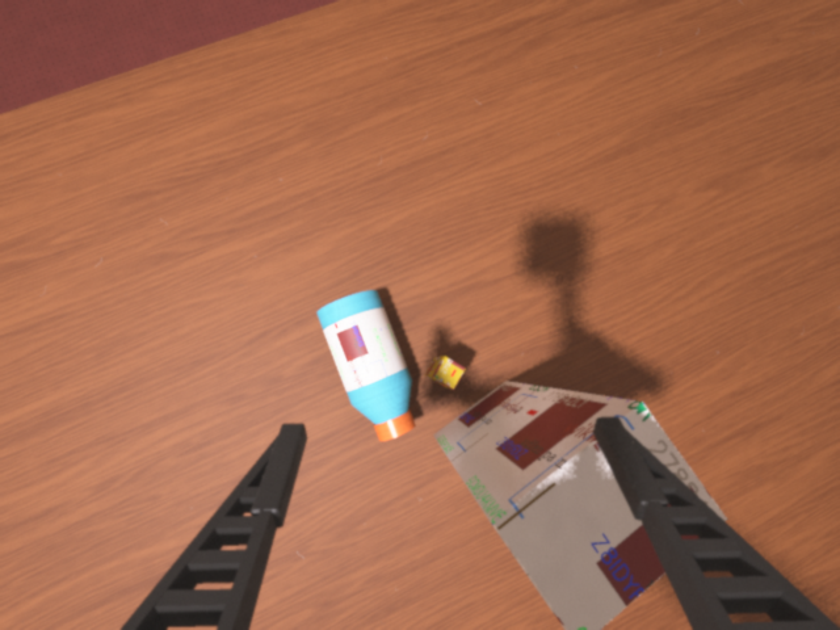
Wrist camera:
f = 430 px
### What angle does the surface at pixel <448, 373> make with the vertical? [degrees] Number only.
90

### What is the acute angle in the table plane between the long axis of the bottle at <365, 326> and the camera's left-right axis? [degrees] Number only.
68

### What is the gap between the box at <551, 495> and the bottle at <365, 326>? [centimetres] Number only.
2.0

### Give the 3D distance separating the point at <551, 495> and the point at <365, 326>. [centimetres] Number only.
18.6

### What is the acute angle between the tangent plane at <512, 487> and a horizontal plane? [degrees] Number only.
90

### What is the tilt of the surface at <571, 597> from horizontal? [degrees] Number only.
0

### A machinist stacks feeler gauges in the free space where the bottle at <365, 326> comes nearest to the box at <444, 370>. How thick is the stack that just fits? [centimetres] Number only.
1.3

